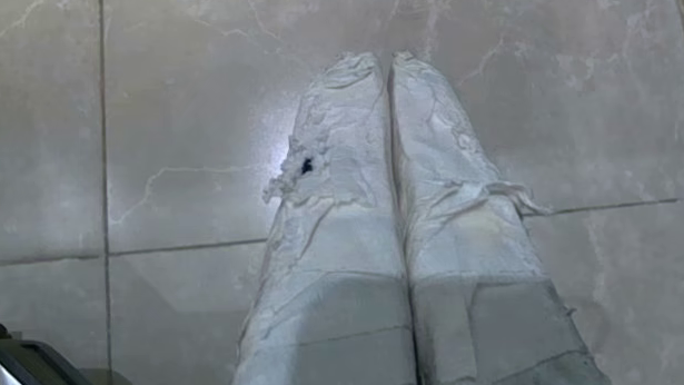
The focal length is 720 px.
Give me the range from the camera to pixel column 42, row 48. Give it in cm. 67.8 cm.
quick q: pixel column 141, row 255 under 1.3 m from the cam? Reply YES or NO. YES.
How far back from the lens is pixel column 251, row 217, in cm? 65.4 cm.
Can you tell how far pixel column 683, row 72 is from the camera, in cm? 67.3 cm.
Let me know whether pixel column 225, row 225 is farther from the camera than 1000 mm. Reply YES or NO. NO.
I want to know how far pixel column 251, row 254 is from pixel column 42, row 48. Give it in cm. 28.5 cm.
